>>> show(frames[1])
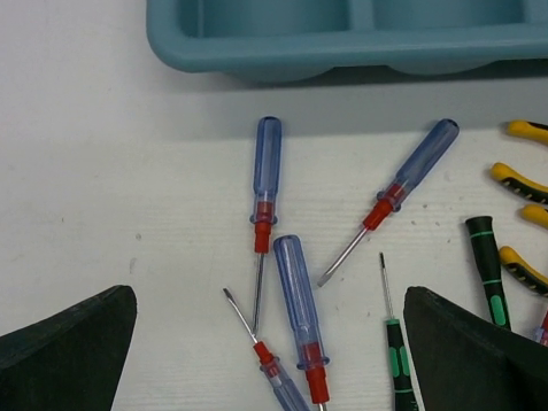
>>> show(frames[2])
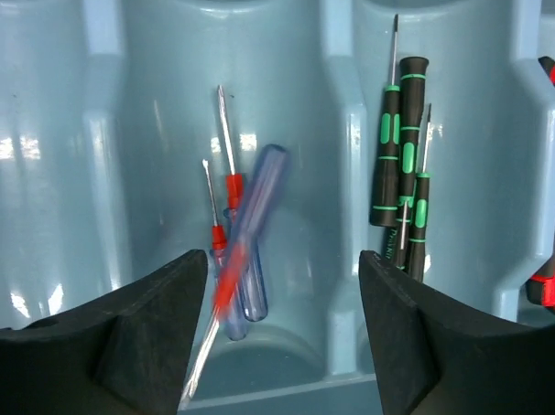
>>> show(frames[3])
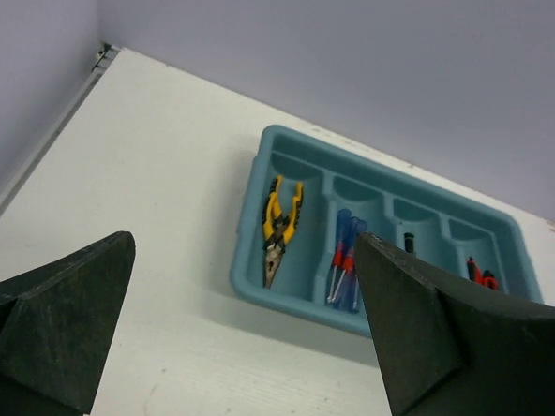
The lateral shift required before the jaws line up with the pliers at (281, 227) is 0.042 metres right.
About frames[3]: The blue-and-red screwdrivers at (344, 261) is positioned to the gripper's right.
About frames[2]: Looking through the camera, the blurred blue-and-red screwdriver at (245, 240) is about 0.232 metres away.
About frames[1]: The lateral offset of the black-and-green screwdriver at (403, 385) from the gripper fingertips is 0.088 metres right.
